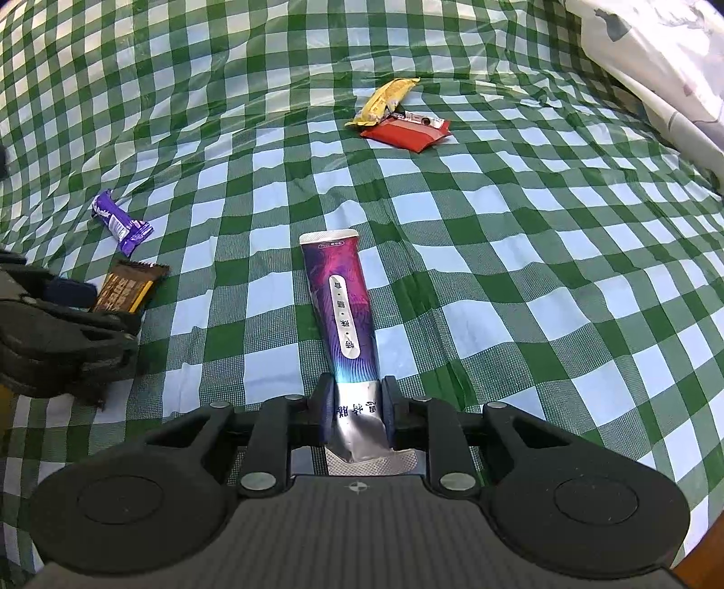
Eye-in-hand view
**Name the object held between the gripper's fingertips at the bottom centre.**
It is a long, slim packet in a shiny purple, pink and blue wrapper with silver ends.

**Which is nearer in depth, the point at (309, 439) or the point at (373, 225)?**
The point at (309, 439)

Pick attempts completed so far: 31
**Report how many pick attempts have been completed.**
31 pick attempts

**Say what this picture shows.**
A black gripper holds a long, shiny packet above a checked cloth with several small wrapped items scattered on it.

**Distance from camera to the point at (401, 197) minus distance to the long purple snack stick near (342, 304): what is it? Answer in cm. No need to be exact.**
9 centimeters

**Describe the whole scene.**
A green and white checked cloth covers the surface, with small wrapped items in purple, brown, yellow and red lying on it. A black gripper in the foreground grasps a long, colourful packet, and another dark mechanical part reaches in from the left. A pale fabric with a printed pattern is bunched up in the top right corner.

